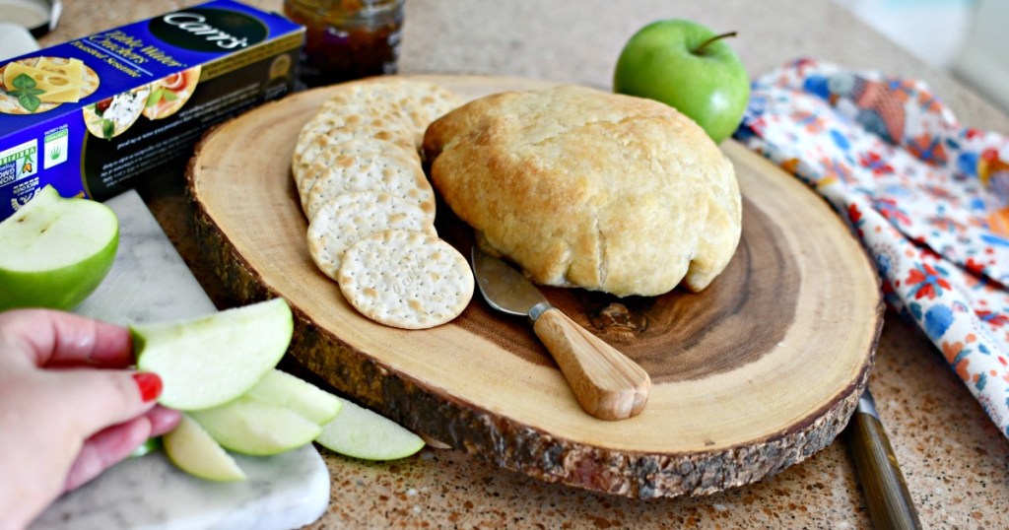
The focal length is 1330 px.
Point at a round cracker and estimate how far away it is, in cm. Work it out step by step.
Position in the image: (369, 179)
Endpoints: (299, 186), (427, 178)
Apparent size = sqrt((427 - 299)^2 + (186 - 178)^2) = 128 px
True size: about 6.4 cm
Depth = focal length * true size / apparent size = 1330 * 6.4 / 128 = 66.5 cm
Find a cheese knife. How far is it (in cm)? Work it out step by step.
Position in the image: (568, 343)
Endpoints: (472, 254), (639, 410)
Apparent size = sqrt((639 - 472)^2 + (410 - 254)^2) = 229 px
True size: about 10.3 cm
Depth = focal length * true size / apparent size = 1330 * 10.3 / 229 = 59.8 cm
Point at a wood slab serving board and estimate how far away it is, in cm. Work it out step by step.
Position in the image: (505, 383)
Endpoints: (208, 257), (864, 383)
Apparent size = sqrt((864 - 208)^2 + (383 - 257)^2) = 668 px
True size: about 31.1 cm
Depth = focal length * true size / apparent size = 1330 * 31.1 / 668 = 61.9 cm
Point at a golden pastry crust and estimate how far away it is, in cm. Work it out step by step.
Position in the image: (590, 189)
Endpoints: (424, 140), (739, 231)
Apparent size = sqrt((739 - 424)^2 + (231 - 140)^2) = 328 px
True size: about 16.2 cm
Depth = focal length * true size / apparent size = 1330 * 16.2 / 328 = 65.7 cm
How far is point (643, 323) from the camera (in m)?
0.657
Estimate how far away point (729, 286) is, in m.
0.695
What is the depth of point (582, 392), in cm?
58.4
